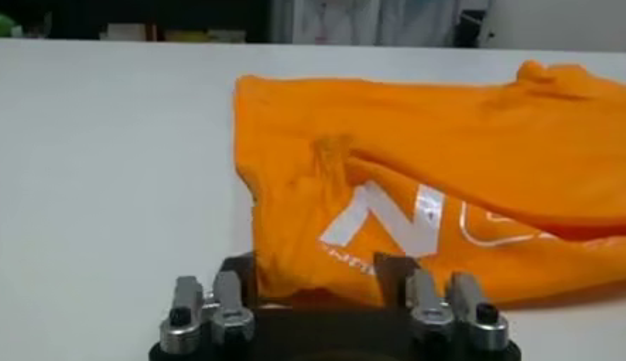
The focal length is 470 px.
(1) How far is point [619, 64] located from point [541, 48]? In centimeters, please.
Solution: Approx. 162.5 centimetres
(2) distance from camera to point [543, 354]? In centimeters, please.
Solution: Approx. 19.7 centimetres
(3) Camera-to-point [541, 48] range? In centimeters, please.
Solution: Approx. 210.2 centimetres
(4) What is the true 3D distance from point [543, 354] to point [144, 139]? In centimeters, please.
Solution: Approx. 28.3 centimetres
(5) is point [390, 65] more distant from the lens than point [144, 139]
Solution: Yep
